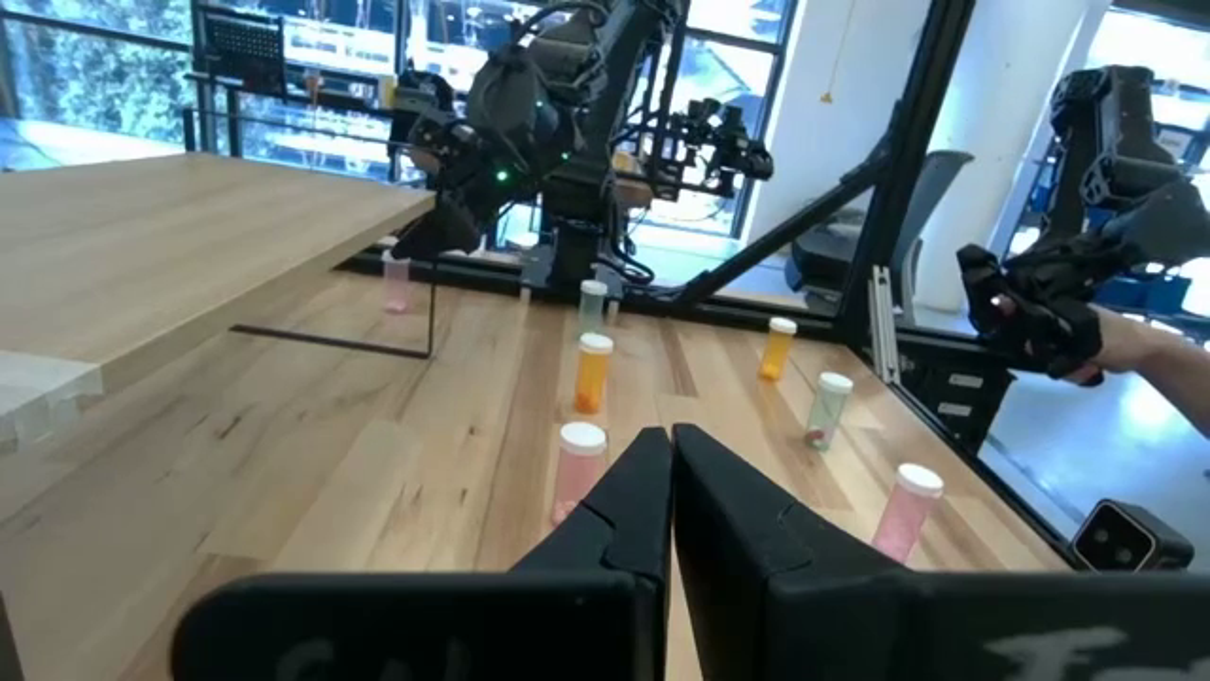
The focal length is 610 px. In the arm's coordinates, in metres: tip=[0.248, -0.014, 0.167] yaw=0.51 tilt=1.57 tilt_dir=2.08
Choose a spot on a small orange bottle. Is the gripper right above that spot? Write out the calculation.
Small orange bottle: pixel (594, 343)
Where the gripper would land: below the image
Gap right in the image ≈ -0.006 m
Gap up in the image ≈ 0.364 m
Image right, in the arm's axes = (cos(yaw), sin(yaw)) = (cos(0.51), sin(0.51)) = (0.873, 0.488)
Image up, in the arm's axes = (-sin(yaw), cos(yaw)) = (-0.488, 0.873)
Move = gap right · image right + gap up · image up = -0.006 · (0.873, 0.488) + 0.364 · (-0.488, 0.873) = (-0.183, 0.315) m
Target = tip + move = (0.248, -0.014) + (-0.183, 0.315) = (0.065, 0.301) m
Distance to move = √((-0.183)² + 0.315²) = 0.364 m
Lined up (within 0.02 m)? 0.364 ≥ 0.02, so no
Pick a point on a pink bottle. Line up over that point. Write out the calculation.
Pink bottle: pixel (917, 490)
Where the gripper would land: below the image
Gap right in the image ≈ 0.197 m
Gap up in the image ≈ 0.220 m
Image right, in the arm's axes = (cos(yaw), sin(yaw)) = (cos(0.51), sin(0.51)) = (0.873, 0.488)
Image up, in the arm's axes = (-sin(yaw), cos(yaw)) = (-0.488, 0.873)
Move = gap right · image right + gap up · image up = 0.197 · (0.873, 0.488) + 0.220 · (-0.488, 0.873) = (0.065, 0.288) m
Target = tip + move = (0.248, -0.014) + (0.065, 0.288) = (0.313, 0.274) m
Distance to move = √(0.065² + 0.288²) = 0.295 m
Lined up already (within 0.02 m)? 0.295 ≥ 0.02, so no
